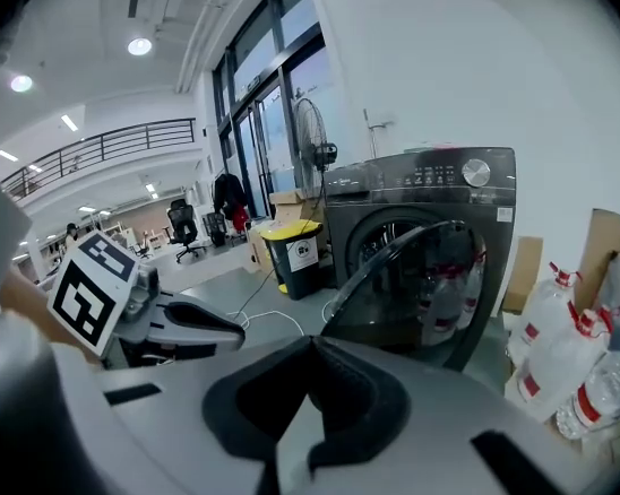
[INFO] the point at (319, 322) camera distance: 1.0 m
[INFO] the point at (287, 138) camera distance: 2.1 m
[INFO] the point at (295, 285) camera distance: 1.3 m
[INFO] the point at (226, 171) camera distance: 3.8 m
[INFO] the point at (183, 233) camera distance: 2.9 m
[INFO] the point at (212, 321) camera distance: 0.2 m
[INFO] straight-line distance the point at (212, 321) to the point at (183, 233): 3.6 m
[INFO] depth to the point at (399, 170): 0.4 m
